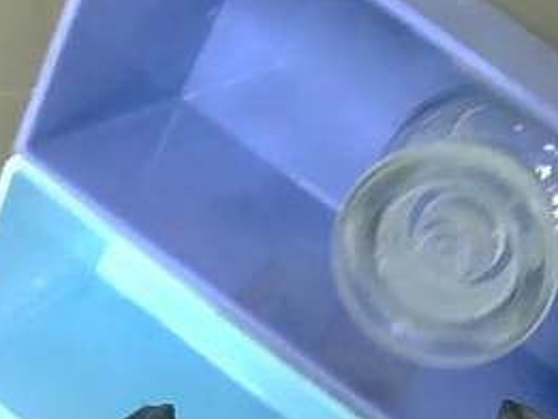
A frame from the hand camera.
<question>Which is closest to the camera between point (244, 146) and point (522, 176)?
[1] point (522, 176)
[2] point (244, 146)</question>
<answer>1</answer>
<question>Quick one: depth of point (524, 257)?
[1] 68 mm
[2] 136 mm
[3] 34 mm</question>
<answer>2</answer>
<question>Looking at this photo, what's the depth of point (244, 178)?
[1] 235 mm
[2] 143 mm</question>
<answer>1</answer>
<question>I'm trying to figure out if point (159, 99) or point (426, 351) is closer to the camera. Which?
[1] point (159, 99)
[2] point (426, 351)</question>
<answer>2</answer>
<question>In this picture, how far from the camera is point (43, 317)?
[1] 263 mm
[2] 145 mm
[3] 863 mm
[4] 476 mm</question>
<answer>1</answer>
